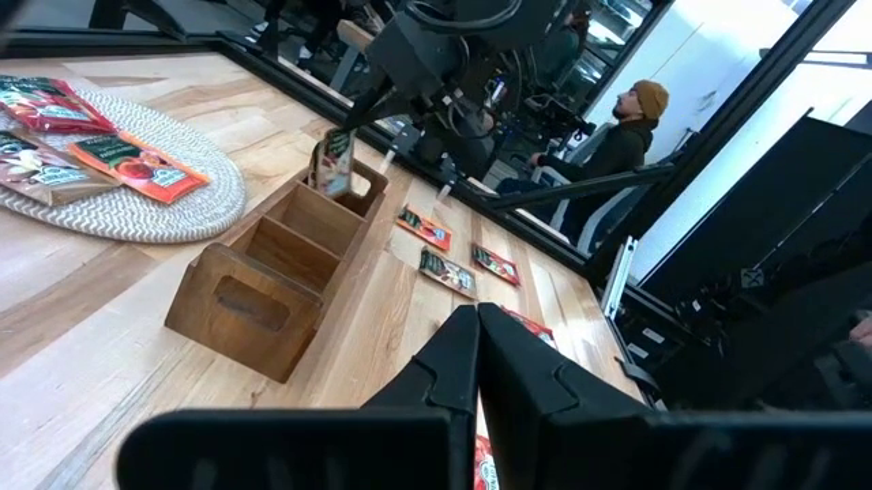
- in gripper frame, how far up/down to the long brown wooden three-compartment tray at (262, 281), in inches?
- Down: 1.6 inches
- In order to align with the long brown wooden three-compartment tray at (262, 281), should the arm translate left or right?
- Left
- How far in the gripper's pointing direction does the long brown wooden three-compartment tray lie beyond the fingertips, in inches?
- 4.7 inches
